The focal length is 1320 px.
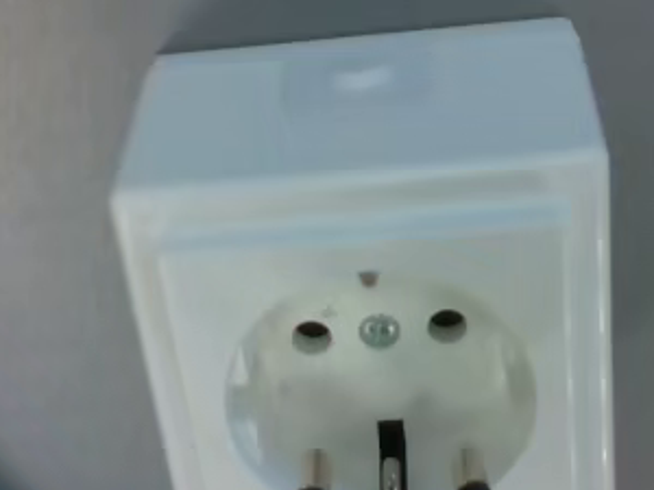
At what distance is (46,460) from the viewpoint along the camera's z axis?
23.6 centimetres

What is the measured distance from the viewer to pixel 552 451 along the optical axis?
0.562 ft

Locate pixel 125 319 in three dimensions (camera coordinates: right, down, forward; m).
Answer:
(-0.034, 0.012, 0.221)

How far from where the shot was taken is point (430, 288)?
0.581ft

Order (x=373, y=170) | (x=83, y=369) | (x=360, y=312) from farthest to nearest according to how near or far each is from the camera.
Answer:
1. (x=83, y=369)
2. (x=360, y=312)
3. (x=373, y=170)

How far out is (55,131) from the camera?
0.206m

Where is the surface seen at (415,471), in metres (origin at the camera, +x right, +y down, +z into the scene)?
(0.013, 0.032, 0.187)

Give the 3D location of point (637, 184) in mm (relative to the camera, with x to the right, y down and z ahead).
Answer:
(49, -10, 207)

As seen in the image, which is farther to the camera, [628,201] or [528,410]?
[628,201]

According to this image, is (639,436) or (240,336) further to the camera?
(639,436)

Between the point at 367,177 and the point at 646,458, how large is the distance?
0.102 meters

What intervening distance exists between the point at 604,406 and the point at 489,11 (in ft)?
0.203

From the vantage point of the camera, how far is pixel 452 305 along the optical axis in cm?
18.0

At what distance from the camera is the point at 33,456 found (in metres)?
0.236

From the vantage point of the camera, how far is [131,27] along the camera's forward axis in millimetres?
198

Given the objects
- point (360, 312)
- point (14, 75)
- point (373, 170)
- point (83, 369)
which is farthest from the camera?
point (83, 369)

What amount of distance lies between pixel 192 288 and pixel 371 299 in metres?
0.030

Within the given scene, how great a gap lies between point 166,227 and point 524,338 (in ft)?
0.151

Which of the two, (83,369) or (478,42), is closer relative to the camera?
(478,42)

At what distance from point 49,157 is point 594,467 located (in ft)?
0.314

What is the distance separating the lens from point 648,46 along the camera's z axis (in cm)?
19.7

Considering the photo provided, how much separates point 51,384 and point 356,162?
0.092 metres

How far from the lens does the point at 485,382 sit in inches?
7.08
